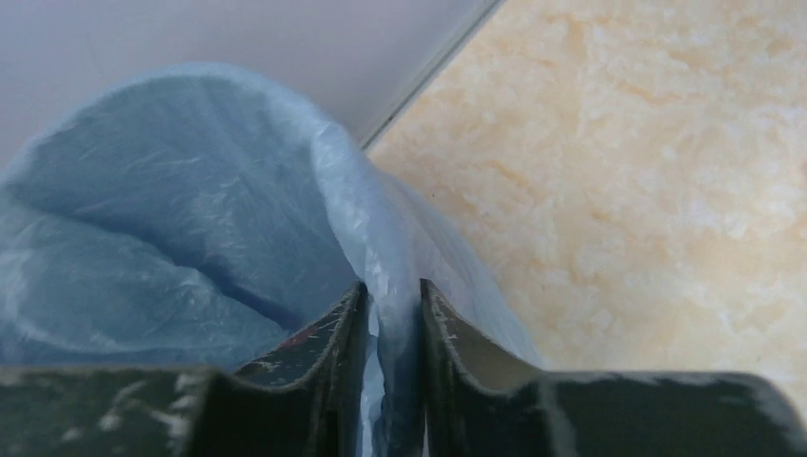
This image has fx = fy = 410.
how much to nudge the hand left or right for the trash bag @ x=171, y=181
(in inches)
4.6 in to the left

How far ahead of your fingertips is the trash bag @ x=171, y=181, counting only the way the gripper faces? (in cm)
7.6 cm

